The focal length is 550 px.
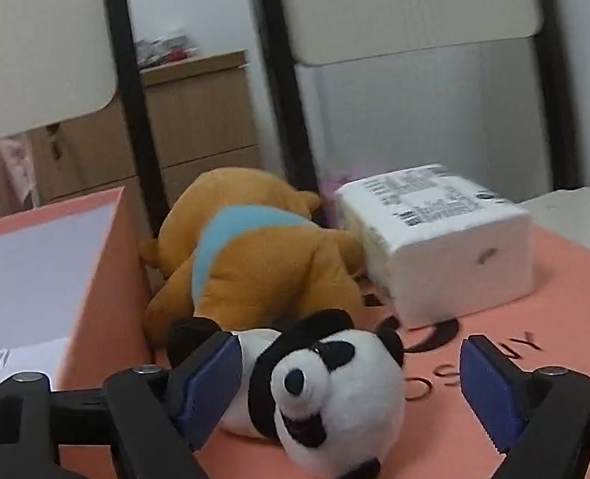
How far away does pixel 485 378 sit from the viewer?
0.386ft

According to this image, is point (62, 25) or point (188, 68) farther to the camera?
point (188, 68)

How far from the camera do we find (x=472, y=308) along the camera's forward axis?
30.6 cm

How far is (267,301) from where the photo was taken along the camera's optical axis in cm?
28.7

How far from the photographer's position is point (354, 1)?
470mm

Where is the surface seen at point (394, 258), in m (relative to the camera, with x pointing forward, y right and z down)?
(0.287, 0.052, 0.010)

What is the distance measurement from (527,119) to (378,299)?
0.47m

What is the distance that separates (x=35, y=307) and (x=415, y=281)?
32.3 centimetres

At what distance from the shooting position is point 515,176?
2.451 feet

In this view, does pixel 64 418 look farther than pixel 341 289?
No

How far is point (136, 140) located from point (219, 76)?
0.50m

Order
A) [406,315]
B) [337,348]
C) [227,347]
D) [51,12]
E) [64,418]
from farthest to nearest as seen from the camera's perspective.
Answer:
[51,12] → [406,315] → [337,348] → [227,347] → [64,418]

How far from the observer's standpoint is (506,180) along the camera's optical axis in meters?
0.77

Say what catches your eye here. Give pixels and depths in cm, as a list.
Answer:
- small panda plush [333, 396]: 18.4 cm
- white tissue pack [443, 236]: 28.8 cm
- blue shirt [256, 220]: 31.4 cm

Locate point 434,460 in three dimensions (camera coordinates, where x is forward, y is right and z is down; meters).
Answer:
(0.205, 0.055, 0.091)

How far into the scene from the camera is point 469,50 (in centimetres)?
76.6

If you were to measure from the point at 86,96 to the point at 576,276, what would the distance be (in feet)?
1.34

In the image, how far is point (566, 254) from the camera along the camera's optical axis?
1.147 ft
